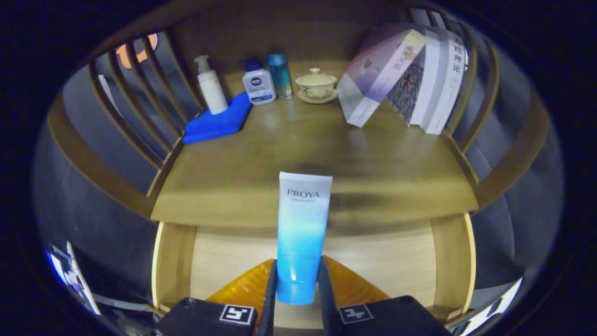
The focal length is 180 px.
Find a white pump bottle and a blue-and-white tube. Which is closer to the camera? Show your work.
White pump bottle: at (211, 86), depth ≈ 28.7 cm
Blue-and-white tube: at (301, 236), depth ≈ 11.6 cm
Compare the depths: 11.6 < 28.7
Answer: blue-and-white tube
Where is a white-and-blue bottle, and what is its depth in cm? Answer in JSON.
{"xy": [258, 82], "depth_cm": 30.0}
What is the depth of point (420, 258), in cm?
23.7
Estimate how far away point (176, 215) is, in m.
0.220
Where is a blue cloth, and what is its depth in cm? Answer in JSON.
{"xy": [218, 123], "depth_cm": 29.8}
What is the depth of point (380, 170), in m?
0.223
